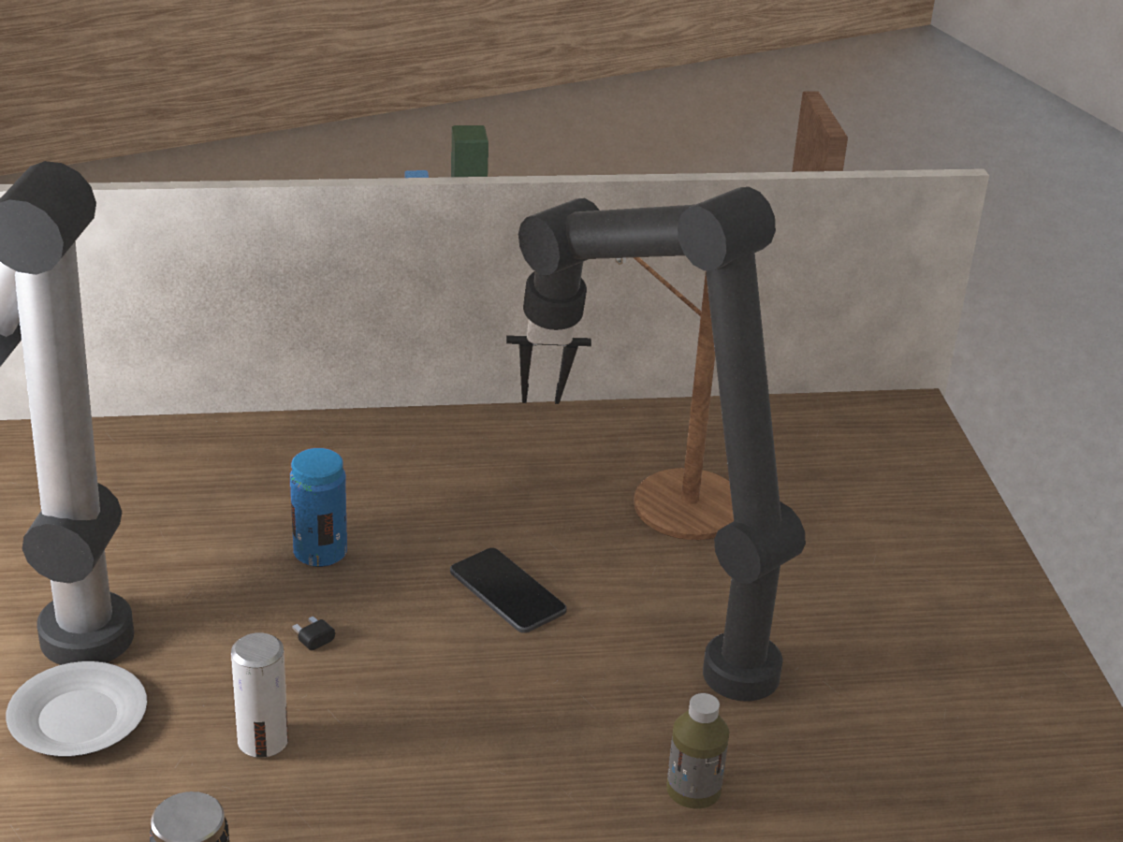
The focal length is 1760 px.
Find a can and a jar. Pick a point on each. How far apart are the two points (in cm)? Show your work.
Can: at (260, 694), depth ≈ 179.6 cm
Jar: at (318, 507), depth ≈ 206.4 cm
Difference in the image plane ≈ 17.9 cm
Depth difference = 206.4 − 179.6 = 26.8 cm
Total distance = √(difference in the image plane² + depth difference²) = √(17.9² + 26.8²) = 32.2 cm
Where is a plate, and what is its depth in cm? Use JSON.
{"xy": [76, 708], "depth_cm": 189.2}
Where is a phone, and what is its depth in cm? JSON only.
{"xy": [508, 589], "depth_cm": 208.8}
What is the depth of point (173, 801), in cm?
162.4
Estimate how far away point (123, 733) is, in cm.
184.9
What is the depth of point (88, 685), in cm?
191.9
